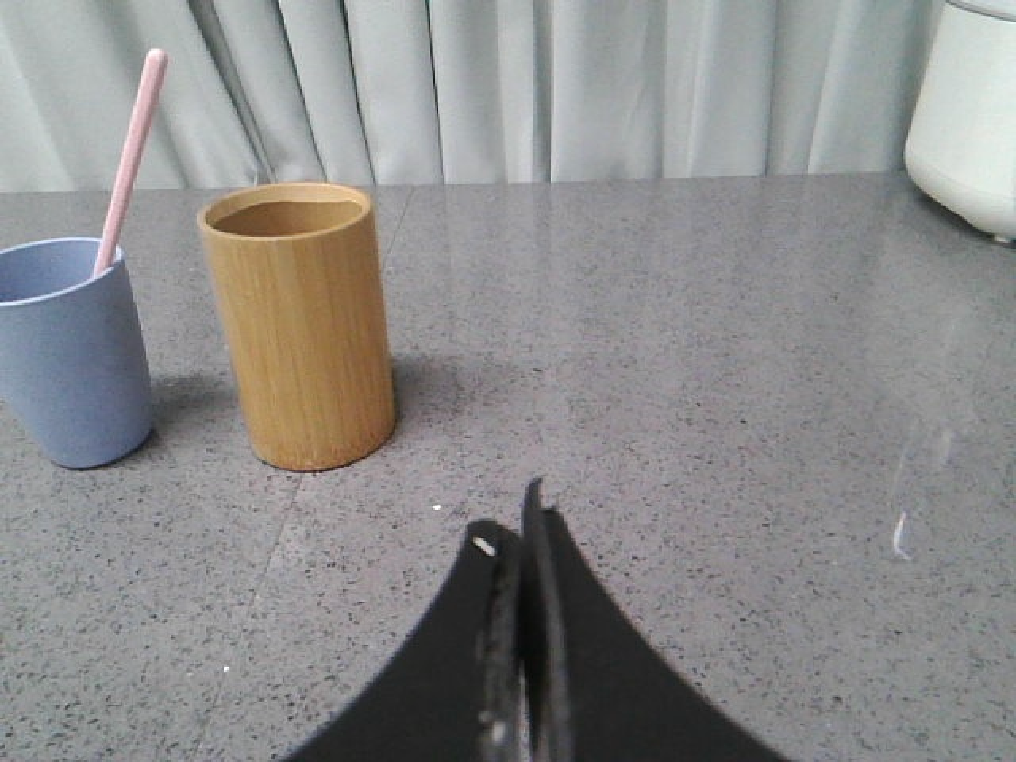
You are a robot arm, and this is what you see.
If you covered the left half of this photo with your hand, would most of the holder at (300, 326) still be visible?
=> no
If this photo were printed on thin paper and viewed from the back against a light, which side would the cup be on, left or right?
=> right
